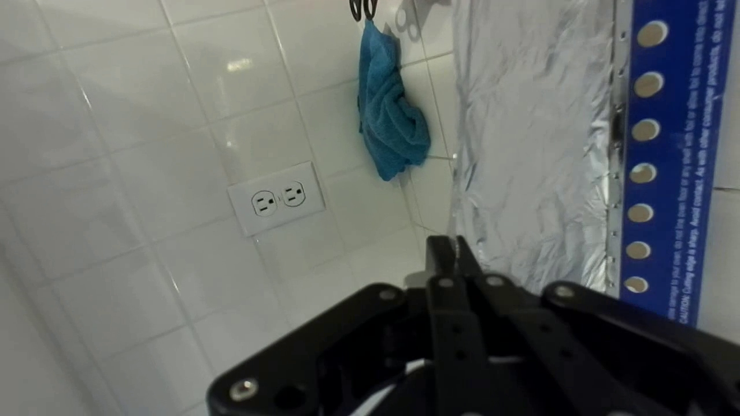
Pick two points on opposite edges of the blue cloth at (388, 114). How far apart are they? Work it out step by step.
Real size: about 16.3 cm
Opposite edges: (361, 43), (407, 164)
Size in pixels = sqrt((407 - 361)^2 + (164 - 43)^2) = 129 px
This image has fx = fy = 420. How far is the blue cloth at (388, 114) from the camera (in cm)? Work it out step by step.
Depth = focal length * real size / size in pixels = 420 * 16.3 / 129 = 53.1 cm
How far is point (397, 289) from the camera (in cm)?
12.3
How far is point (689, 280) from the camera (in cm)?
26.0
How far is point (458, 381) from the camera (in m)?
0.079
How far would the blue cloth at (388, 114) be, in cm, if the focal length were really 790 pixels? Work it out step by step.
Depth = focal length * real size / size in pixels = 790 * 16.3 / 129 = 99.8 cm
